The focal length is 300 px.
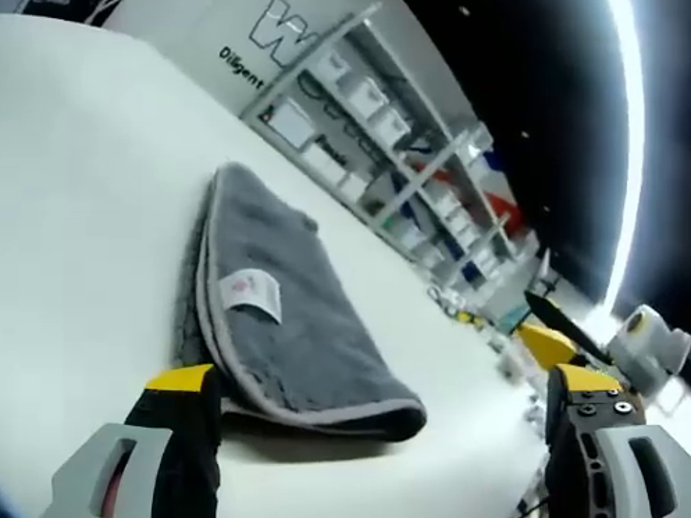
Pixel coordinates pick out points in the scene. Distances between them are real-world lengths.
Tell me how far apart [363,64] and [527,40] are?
1.670m

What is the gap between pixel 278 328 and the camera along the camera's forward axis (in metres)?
0.181

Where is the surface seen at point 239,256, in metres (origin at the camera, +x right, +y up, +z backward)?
(-0.081, 0.001, -0.217)

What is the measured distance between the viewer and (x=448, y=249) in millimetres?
4162

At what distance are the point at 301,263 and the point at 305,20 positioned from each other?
2771 mm

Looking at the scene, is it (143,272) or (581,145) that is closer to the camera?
(143,272)

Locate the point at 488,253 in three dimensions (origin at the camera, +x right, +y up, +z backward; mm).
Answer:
(2116, 64, -4018)

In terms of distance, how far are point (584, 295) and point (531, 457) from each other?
6.191 meters

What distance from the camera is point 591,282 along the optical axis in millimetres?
4219

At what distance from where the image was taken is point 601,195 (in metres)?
2.609

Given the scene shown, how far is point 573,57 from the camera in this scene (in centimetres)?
155.1

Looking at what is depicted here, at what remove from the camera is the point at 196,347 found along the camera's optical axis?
13.5 centimetres

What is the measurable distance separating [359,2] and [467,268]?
4.129m

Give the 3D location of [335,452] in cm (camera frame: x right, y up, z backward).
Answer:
(-1.0, -12.4, -16.0)

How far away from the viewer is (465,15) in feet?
6.830

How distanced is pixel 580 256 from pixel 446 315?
4738 mm

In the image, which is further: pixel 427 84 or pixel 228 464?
pixel 427 84

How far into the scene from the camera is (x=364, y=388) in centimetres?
18.1

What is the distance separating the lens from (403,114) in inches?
112.42

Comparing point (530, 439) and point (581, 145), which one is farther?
point (581, 145)

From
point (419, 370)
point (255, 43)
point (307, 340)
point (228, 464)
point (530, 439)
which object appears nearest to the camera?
point (228, 464)

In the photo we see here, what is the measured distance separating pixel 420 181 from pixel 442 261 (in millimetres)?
1750

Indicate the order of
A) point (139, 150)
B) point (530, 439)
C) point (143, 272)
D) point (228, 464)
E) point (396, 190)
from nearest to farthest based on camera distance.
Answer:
point (228, 464)
point (143, 272)
point (139, 150)
point (530, 439)
point (396, 190)
